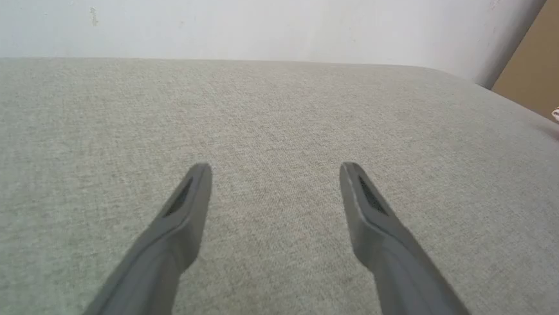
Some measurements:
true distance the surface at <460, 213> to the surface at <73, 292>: 17.2 cm
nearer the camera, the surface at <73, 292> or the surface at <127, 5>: the surface at <73, 292>
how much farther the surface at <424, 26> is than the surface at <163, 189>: 51.6 cm
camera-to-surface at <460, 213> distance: 16.4 cm
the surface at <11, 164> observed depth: 12.6 cm
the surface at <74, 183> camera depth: 12.5 cm
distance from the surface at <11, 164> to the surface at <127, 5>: 34.2 cm
